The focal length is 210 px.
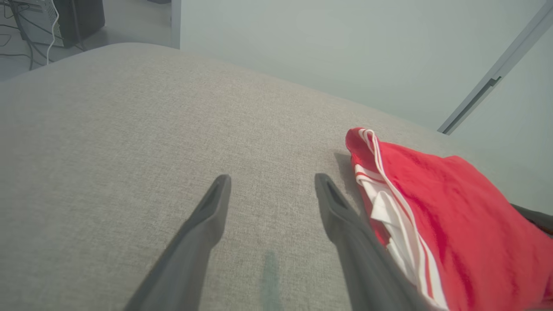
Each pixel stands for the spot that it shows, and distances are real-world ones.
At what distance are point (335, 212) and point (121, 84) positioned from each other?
0.280 metres

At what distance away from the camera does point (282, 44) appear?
2.019ft

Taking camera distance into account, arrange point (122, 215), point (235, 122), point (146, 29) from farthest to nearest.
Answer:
point (146, 29) → point (235, 122) → point (122, 215)

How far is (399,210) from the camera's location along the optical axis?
166 mm

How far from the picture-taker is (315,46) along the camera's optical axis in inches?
24.13

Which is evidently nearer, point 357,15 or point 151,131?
point 151,131

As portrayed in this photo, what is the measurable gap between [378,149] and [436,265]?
10.1 cm

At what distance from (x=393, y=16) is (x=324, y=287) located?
2.190 feet

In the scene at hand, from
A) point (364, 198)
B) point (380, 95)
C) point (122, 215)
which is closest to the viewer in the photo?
point (122, 215)

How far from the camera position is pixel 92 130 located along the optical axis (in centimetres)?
18.2

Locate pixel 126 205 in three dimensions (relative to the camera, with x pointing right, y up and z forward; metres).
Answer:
(-0.101, -0.038, 0.143)

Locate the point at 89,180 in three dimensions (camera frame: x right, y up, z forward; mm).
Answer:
(-133, -22, 148)

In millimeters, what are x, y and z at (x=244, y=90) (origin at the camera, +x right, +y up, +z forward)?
(-45, 87, 311)

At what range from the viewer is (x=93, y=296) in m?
0.107

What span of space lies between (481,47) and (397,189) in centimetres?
71.2

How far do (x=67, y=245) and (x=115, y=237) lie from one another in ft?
0.080

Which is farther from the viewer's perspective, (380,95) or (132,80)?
(380,95)

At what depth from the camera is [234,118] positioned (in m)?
0.245

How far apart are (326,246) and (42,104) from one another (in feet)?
0.941

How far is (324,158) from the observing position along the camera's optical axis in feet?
0.764

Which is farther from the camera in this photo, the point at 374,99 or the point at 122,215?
the point at 374,99

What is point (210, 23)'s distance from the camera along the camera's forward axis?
1.949 ft

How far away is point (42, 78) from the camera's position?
8.78 inches
